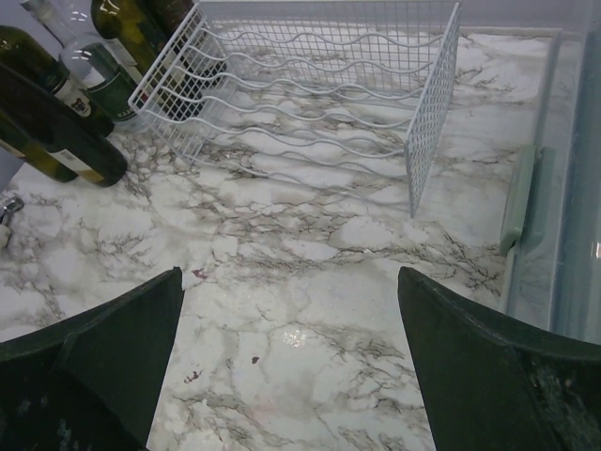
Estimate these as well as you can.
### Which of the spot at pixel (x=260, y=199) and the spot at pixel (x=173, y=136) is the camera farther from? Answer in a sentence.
When the spot at pixel (x=260, y=199) and the spot at pixel (x=173, y=136) are compared by camera distance, the farther is the spot at pixel (x=173, y=136).

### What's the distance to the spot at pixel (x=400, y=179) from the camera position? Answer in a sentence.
The z-distance from the camera to the spot at pixel (x=400, y=179) is 48.9 centimeters.

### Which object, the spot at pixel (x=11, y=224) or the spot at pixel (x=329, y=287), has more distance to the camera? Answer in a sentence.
Between the spot at pixel (x=11, y=224) and the spot at pixel (x=329, y=287), the one lying at greater depth is the spot at pixel (x=11, y=224).

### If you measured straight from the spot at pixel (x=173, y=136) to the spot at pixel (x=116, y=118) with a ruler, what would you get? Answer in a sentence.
Taking depth into account, the spot at pixel (x=173, y=136) and the spot at pixel (x=116, y=118) are 10.7 centimeters apart.

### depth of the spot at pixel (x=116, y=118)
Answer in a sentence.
The depth of the spot at pixel (x=116, y=118) is 65.3 centimeters.

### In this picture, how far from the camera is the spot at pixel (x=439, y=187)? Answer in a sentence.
The spot at pixel (x=439, y=187) has a depth from the camera of 46.9 centimeters.

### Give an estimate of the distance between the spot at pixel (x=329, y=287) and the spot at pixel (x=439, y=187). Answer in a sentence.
The direct distance between the spot at pixel (x=329, y=287) and the spot at pixel (x=439, y=187) works out to 19.0 centimeters.

